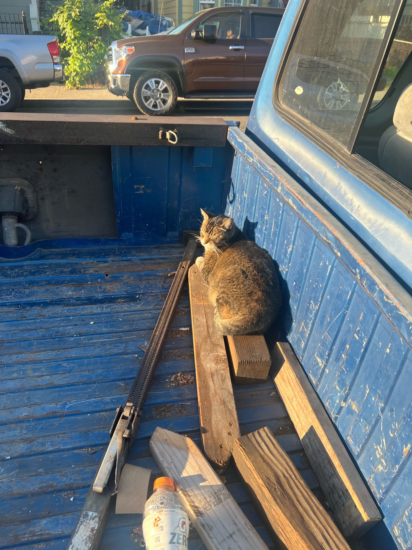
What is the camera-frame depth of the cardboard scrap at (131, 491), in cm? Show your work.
Edges: (137, 465), (128, 513)
True span across the view ≈ 21.8 cm
Span in pixels = √((137 - 128)² + (513 - 465)²) = 49 px
Focal length ≈ 370 px
Distance = focal length × true span / span in pixels = 370 × 21.8 / 49 = 164.6 cm
